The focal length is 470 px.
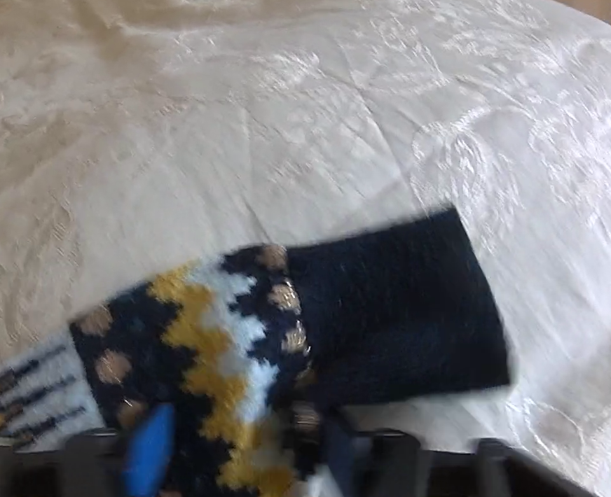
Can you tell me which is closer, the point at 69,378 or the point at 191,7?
the point at 69,378

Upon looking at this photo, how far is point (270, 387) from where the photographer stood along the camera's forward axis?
0.447 ft

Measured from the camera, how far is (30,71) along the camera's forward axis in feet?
1.451

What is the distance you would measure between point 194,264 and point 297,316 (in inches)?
1.61

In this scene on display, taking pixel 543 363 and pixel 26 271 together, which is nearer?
pixel 543 363

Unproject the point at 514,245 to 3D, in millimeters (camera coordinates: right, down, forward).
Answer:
(72, -3, 153)

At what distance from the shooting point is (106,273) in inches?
6.59

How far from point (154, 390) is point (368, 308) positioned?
7.3cm

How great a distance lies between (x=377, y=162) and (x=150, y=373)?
110 mm

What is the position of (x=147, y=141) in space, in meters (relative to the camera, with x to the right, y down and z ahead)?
(-0.067, -0.048, 0.194)

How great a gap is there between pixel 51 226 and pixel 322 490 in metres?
0.152

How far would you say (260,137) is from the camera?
0.186 metres

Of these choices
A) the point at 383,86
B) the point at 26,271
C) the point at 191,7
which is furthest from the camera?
the point at 191,7

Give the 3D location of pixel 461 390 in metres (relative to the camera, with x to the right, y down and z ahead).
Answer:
(0.045, 0.038, 0.123)

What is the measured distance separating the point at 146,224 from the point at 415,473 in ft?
0.448

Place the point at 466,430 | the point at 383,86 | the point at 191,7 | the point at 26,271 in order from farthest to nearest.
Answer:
1. the point at 191,7
2. the point at 383,86
3. the point at 26,271
4. the point at 466,430

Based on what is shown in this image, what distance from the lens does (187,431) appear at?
0.132m

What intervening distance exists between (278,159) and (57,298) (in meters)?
0.102

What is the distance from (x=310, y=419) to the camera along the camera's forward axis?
0.126 metres

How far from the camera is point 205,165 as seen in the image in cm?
18.3

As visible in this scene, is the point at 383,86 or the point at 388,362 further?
the point at 383,86

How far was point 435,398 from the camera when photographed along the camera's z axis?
127 millimetres

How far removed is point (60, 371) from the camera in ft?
0.489
